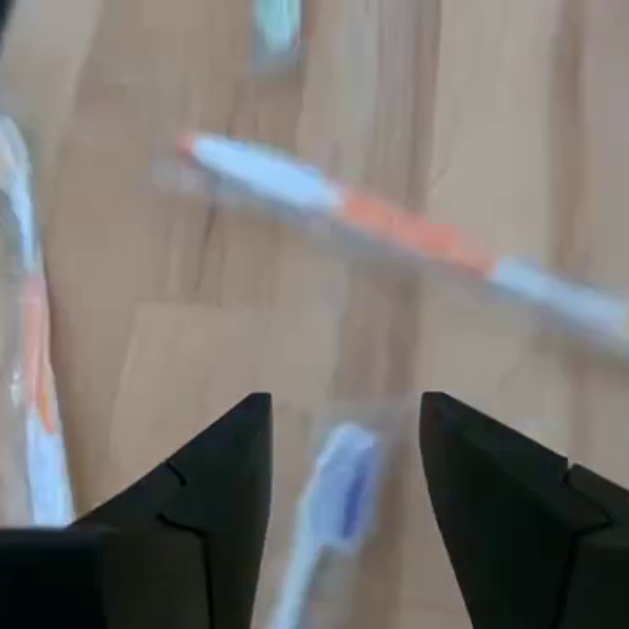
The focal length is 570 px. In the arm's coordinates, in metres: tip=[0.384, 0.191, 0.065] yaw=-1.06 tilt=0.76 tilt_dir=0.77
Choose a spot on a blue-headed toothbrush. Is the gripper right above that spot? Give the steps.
Blue-headed toothbrush: pixel (332, 507)
Where the gripper would land: (373, 453)
Offset right in the picture ≈ -0.013 m
Offset up in the picture ≈ -0.015 m
Picture right, in the arm's axes = (cos(yaw), sin(yaw)) = (cos(-1.06), sin(-1.06)) = (0.489, -0.872)
Picture up, in the arm's axes = (-sin(yaw), cos(yaw)) = (0.872, 0.489)
Move = offset right × picture right + offset up × picture up = -0.013 × (0.489, -0.872) + (-0.015) × (0.872, 0.489) = (-0.019, 0.004) m
New position = tip + move = (0.384, 0.191) + (-0.019, 0.004) = (0.365, 0.195) m
Length of the move = √((-0.019)² + 0.004²) = 0.019 m
Lined up (within 0.02 m)? 0.019 < 0.02, so yes
